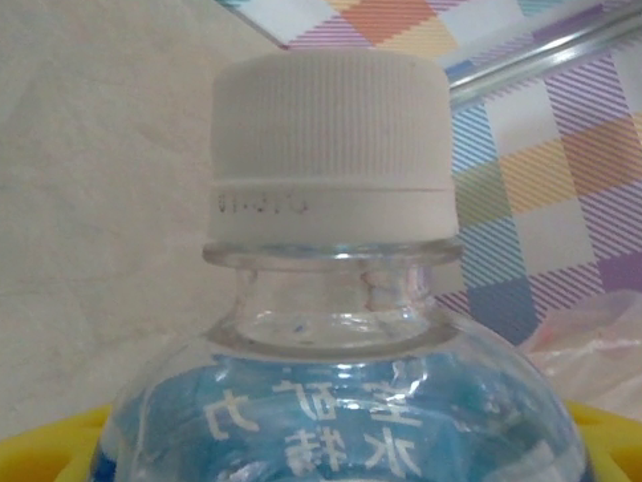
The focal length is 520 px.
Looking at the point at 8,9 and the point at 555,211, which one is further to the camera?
the point at 555,211

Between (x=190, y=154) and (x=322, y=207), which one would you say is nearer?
(x=322, y=207)

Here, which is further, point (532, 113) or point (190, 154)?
point (532, 113)

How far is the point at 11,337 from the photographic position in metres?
0.283

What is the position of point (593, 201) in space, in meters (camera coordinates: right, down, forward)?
(0.356, -0.052, 0.668)

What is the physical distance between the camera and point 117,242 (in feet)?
1.166

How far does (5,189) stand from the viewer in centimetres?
30.0

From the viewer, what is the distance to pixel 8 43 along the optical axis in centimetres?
32.2

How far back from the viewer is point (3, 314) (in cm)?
28.3

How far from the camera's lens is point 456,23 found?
2.101 ft

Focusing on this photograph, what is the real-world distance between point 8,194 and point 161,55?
0.641 ft

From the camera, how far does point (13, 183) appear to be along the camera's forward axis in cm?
30.4

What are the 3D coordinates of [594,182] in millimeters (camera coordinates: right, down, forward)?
(359, -77, 669)

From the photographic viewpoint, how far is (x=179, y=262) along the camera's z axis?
1.306 ft

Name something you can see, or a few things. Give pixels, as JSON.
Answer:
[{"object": "blue-labelled clear plastic bottle", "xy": [341, 437]}]

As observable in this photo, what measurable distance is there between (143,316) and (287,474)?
1.093 ft

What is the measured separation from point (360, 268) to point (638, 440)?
0.047 m
